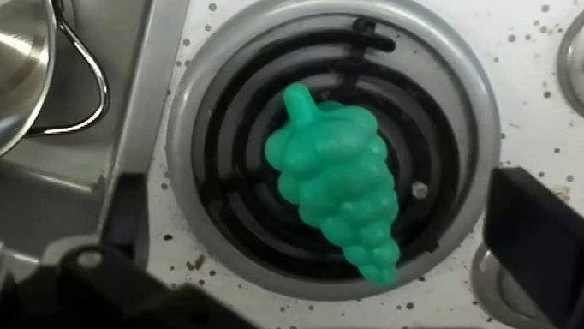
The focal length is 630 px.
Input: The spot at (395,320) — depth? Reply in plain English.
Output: About 29.4 cm from the camera.
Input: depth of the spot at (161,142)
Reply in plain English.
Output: Somewhere near 26.7 cm.
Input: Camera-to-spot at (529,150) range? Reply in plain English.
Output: 27.3 cm or so.
